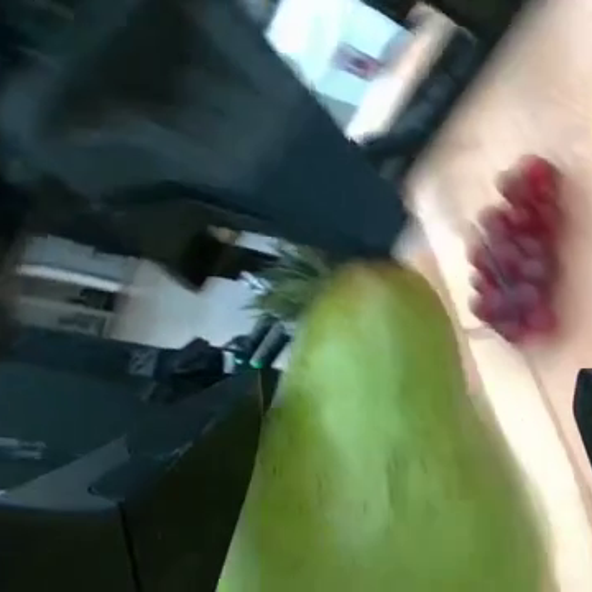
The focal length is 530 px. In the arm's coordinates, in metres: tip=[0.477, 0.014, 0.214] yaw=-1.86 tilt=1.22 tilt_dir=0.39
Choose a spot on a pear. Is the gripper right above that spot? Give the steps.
Pear: pixel (388, 444)
Where the gripper would land: (417, 389)
Gap right in the image ≈ -0.001 m
Gap up in the image ≈ -0.012 m
Image right, in the arm's axes = (cos(yaw), sin(yaw)) = (cos(-1.86), sin(-1.86)) = (-0.285, -0.958)
Image up, in the arm's axes = (-sin(yaw), cos(yaw)) = (0.958, -0.285)
Move = gap right × image right + gap up × image up = -0.001 × (-0.285, -0.958) + (-0.012) × (0.958, -0.285) = (-0.011, 0.004) m
Goal = tip + move = (0.477, 0.014) + (-0.011, 0.004) = (0.466, 0.018) m
Distance to move = √((-0.011)² + 0.004²) = 0.012 m
Lined up (within 0.02 m)? 0.012 < 0.02, so yes
